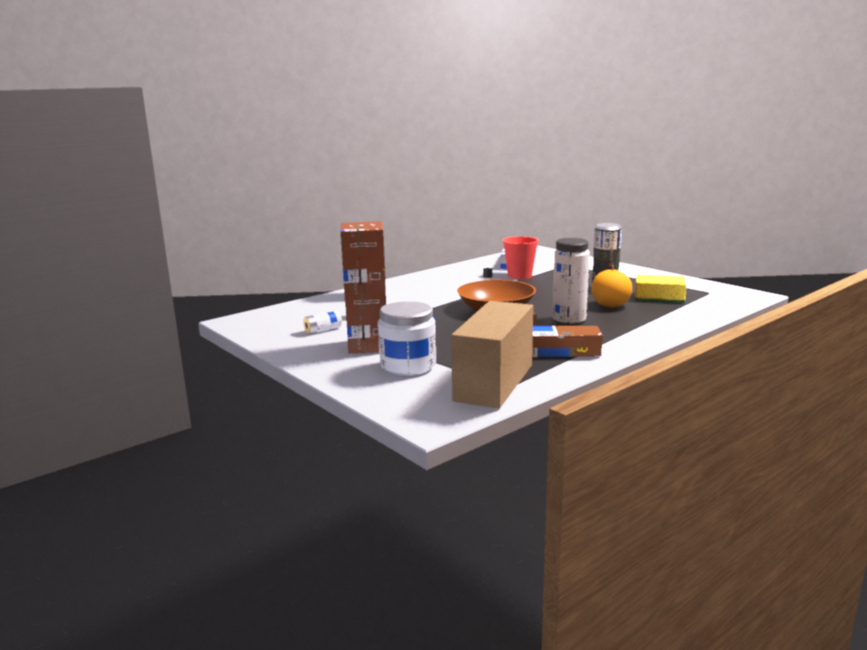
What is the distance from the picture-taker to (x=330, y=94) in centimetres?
457.3

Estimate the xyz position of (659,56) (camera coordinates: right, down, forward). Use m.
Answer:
(1.435, -1.704, 4.595)

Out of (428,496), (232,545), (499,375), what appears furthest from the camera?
(428,496)

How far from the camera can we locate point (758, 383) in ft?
3.00

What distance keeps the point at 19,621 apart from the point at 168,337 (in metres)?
1.19

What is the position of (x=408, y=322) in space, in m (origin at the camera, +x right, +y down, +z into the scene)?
(-0.036, -0.003, 1.056)

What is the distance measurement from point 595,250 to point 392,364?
58.4cm

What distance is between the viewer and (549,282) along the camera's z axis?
1.56 metres

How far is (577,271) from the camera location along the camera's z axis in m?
1.25

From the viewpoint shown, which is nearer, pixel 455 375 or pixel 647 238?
pixel 455 375

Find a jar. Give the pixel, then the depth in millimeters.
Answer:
(406,338), 1060 millimeters

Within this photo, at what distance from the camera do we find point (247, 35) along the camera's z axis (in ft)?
14.57

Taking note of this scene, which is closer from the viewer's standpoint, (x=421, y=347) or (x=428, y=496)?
(x=421, y=347)

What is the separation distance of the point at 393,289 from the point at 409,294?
0.06 m

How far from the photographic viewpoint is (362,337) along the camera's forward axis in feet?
3.84

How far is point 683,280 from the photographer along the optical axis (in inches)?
55.25

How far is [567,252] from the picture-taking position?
4.097ft

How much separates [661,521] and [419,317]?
1.421ft
